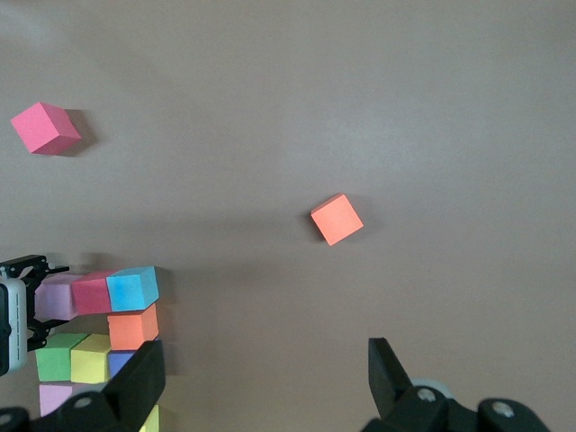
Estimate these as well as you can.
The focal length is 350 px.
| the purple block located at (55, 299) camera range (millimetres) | 567 |
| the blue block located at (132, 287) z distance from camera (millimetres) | 578 |
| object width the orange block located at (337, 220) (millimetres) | 62 |
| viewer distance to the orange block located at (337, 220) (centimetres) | 55 |
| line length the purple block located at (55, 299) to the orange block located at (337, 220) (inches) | 19 |
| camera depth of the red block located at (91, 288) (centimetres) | 58 |
